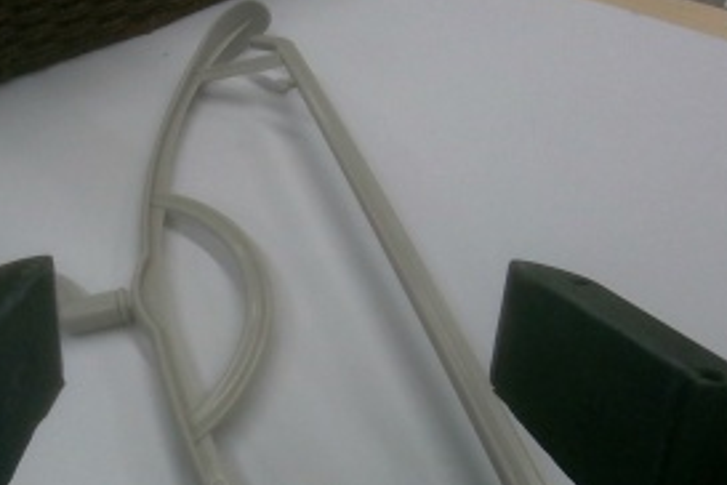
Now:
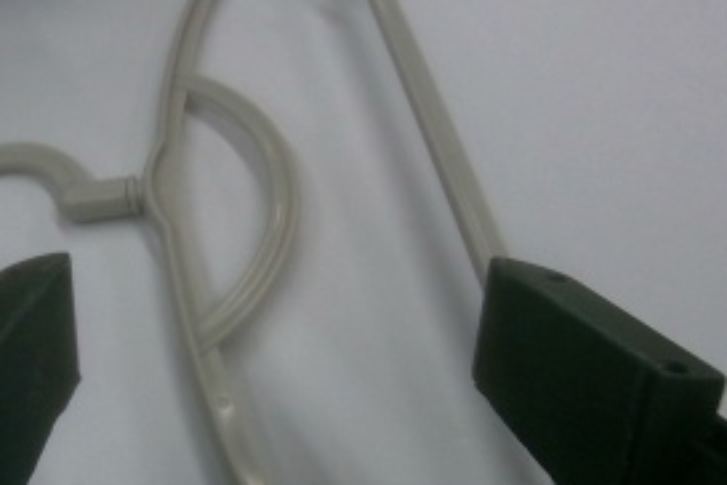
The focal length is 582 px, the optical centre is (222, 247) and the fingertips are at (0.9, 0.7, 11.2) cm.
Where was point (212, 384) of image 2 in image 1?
[208, 469]
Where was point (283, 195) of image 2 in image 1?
[257, 291]
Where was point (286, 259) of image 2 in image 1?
[265, 350]
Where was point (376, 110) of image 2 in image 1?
[333, 211]
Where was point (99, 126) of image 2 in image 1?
[89, 247]
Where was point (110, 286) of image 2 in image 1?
[108, 390]
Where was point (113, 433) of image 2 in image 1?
out of view
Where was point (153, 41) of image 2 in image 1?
[131, 168]
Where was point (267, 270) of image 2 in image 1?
[249, 358]
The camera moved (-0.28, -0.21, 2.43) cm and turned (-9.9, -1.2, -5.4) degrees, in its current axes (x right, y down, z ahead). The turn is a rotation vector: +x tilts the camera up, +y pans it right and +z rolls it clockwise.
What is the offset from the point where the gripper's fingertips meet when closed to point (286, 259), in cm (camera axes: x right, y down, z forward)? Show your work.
Same point in image 1: (265, 350)
Lens distortion: small
Without the rotation = (265, 350) rotated by (9.9, 1.2, 5.4) degrees = (271, 253)
Parallax in x = 271 - 286 = -15 px
Pixels from centre = 271 - 222 = 49 px
Depth = (focal length * move right - pixels from centre * move ahead) / parallax = (582 * (-0.28) - 49 * 2.43) / (-15) = (-162.96 - 119.07) / (-15) = -282.03 / (-15) = 18.8 cm
Right of the camera = (x - centre x) * depth / focal length = (286 - 222) * 18.8 / 582 = 2.1 cm
Down from the camera = (y - centre y) * depth / focal length = (259 - 247) * 18.8 / 582 = 0.4 cm
Offset = (right, down, depth) - fingertips = (2.1, 0.4, 18.8) - (0.9, 0.7, 11.2) = (1.2, -0.3, 7.6) cm
Is that point where the fingertips would close? no
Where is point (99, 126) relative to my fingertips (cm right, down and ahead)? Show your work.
Same point in image 1: (89, 247)
Lens distortion: small
Without the rotation = (89, 247) rotated by (9.9, 1.2, 5.4) degrees = (105, 134)
Parallax in y = 134 - 126 = 8 px, too small to triangulate
Estimated depth ~ 22.7 cm
Right of the camera = (x - centre x) * depth / focal length = (99 - 222) * 22.7 / 582 = -4.8 cm
Down from the camera = (y - centre y) * depth / focal length = (126 - 247) * 22.7 / 582 = -4.7 cm
Offset = (right, down, depth) - fingertips = (-4.8, -4.7, 22.7) - (0.9, 0.7, 11.2) = (-5.7, -5.4, 11.5) cm
Is that point where the fingertips would close? no
